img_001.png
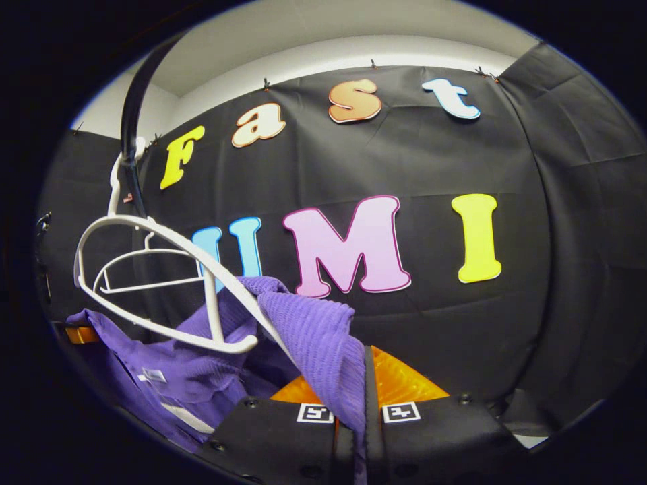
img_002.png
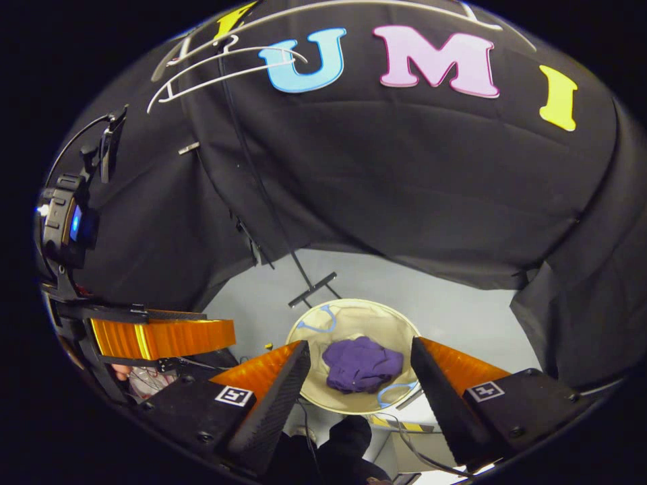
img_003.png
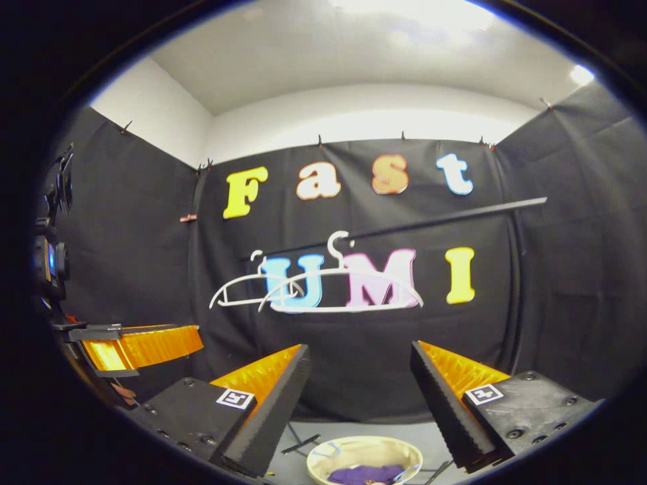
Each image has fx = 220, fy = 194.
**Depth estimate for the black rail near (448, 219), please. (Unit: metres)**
About 0.313 m.

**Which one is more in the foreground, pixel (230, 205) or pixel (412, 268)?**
That's pixel (412, 268).

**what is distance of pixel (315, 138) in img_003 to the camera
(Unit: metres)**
The camera is 1.210 m from pixel (315, 138) in img_003.

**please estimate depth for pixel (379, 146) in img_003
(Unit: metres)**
1.114 m or so.

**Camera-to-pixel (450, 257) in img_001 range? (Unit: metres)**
Pixel (450, 257) in img_001 sits about 0.514 m away.

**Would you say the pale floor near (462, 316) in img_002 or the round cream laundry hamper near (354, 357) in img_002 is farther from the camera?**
I think the pale floor.

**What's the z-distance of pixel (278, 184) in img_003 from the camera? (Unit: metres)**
Around 1.136 m.

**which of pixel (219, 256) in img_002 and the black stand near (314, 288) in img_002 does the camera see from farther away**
That's pixel (219, 256) in img_002.

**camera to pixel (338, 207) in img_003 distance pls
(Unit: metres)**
Maybe 1.067 m.

